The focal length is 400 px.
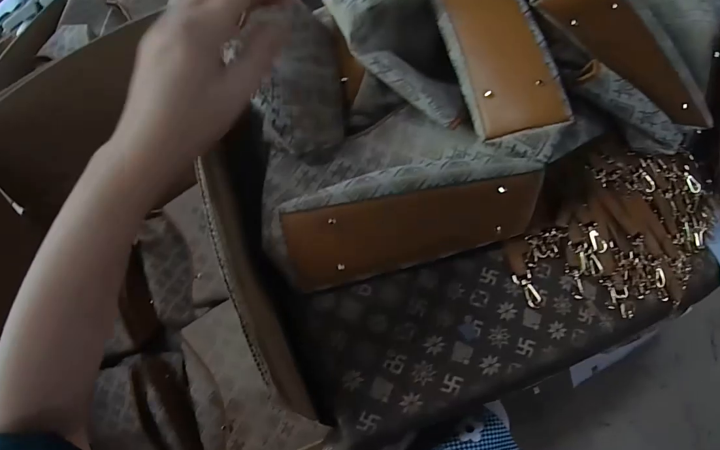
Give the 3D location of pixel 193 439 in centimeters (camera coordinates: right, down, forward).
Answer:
(-35.3, 42.5, 68.8)

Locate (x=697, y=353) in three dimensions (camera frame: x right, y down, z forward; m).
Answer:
(1.265, 0.420, 1.046)

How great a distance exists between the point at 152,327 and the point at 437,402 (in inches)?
29.01

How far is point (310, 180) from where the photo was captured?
0.504 meters

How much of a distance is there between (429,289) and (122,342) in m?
0.714

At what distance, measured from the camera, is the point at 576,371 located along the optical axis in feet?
3.045

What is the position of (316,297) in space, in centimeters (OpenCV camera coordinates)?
(-4.9, 8.1, 44.7)

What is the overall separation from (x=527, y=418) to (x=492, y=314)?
0.855 meters

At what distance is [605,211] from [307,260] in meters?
0.393

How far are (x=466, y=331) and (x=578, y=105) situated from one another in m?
0.337

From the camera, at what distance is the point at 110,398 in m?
0.653

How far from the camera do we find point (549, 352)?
398mm

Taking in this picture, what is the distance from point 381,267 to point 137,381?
61.0cm

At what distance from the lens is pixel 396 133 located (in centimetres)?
52.3

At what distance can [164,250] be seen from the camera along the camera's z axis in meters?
0.986

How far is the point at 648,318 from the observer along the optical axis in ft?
1.404

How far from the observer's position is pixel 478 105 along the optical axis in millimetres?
420

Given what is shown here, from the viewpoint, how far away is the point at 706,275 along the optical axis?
1.546ft
